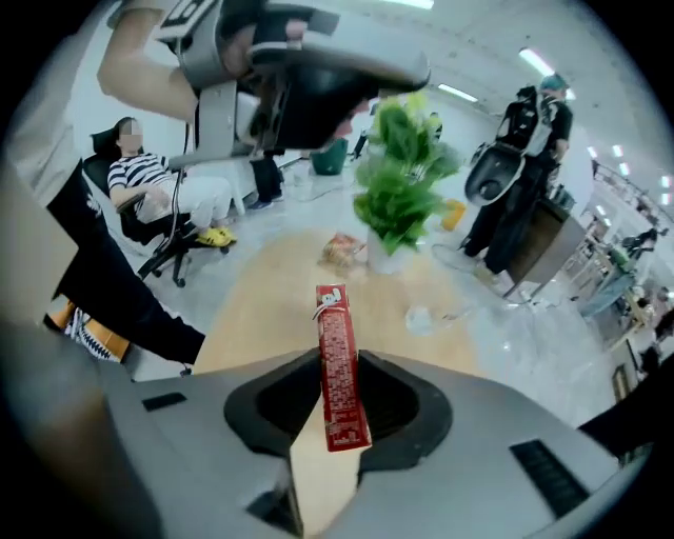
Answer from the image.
<question>Do you see a packet anywhere? Answer yes or no.</question>
<answer>yes</answer>
